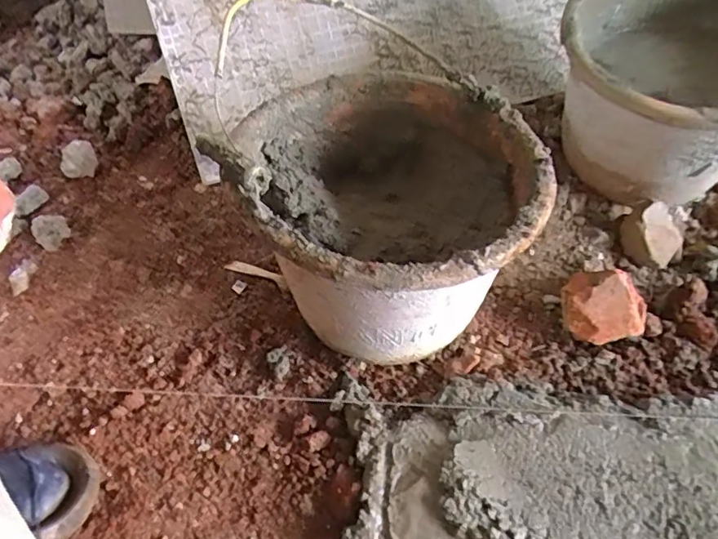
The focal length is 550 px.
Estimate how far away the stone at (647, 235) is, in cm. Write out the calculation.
Endpoints: (655, 201), (655, 268)
True span ≈ 7.6 cm
Span in pixels = 268 - 201 = 67 px
Depth = focal length * true span / span in pixels = 550 * 7.6 / 67 = 62.4 cm
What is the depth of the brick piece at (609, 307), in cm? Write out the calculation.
Endpoints: (560, 305), (646, 305)
True span ≈ 8.9 cm
Span in pixels = 646 - 560 = 86 px
Depth = focal length * true span / span in pixels = 550 * 8.9 / 86 = 56.9 cm
